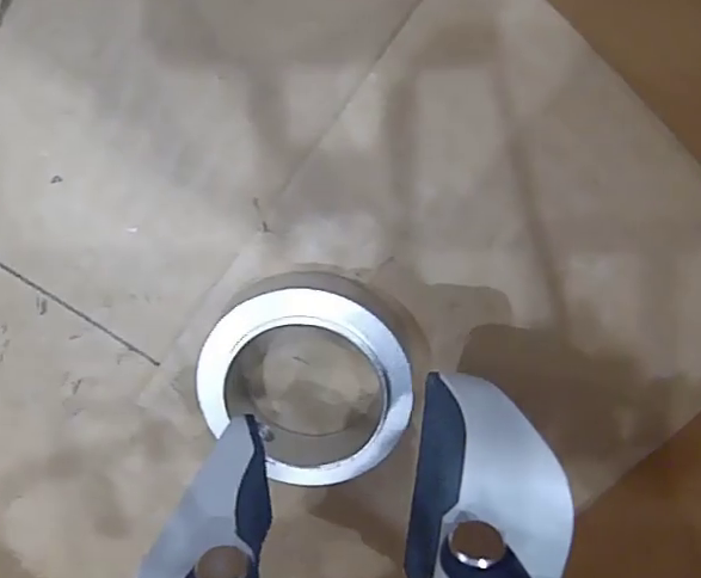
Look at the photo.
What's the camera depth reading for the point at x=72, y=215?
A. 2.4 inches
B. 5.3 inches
B
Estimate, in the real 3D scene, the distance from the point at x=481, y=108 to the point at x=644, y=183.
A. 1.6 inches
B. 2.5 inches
A
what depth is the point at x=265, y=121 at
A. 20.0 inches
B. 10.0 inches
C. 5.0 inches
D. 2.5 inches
C
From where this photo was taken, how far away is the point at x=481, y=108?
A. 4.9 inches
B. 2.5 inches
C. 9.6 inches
A
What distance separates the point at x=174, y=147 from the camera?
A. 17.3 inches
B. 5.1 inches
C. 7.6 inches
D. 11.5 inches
B
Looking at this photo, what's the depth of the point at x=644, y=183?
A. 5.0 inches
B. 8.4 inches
A
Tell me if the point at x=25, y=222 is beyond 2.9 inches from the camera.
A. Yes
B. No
A
